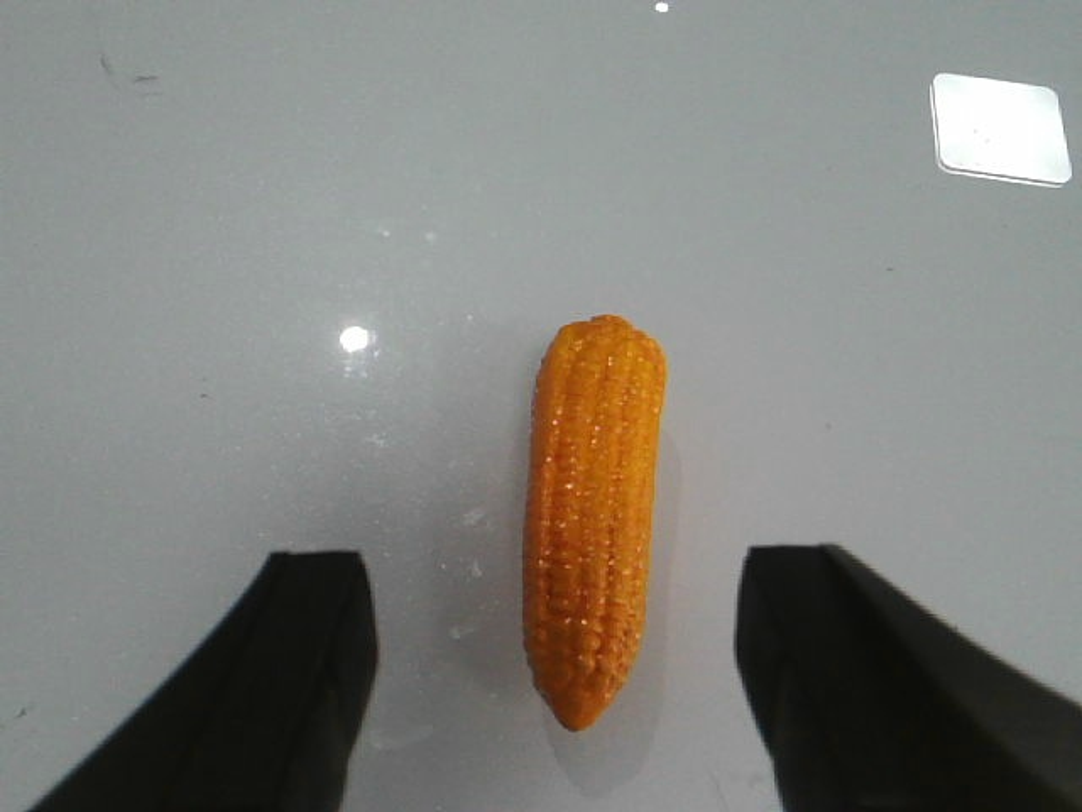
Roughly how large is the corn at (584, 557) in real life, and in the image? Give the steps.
Physical span: about 13.5 cm
Opposite edges: (570, 728), (605, 316)
Span in pixels = sqrt((605 - 570)^2 + (728 - 316)^2) = 413 px
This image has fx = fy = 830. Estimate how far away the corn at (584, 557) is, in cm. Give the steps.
Depth = focal length * physical span / span in pixels = 830 * 13.5 / 413 = 27.1 cm
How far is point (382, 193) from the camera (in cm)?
36.8
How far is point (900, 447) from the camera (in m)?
0.321
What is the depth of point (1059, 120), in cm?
40.8
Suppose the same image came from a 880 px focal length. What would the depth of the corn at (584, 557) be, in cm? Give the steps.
Depth = focal length * physical span / span in pixels = 880 * 13.5 / 413 = 28.8 cm
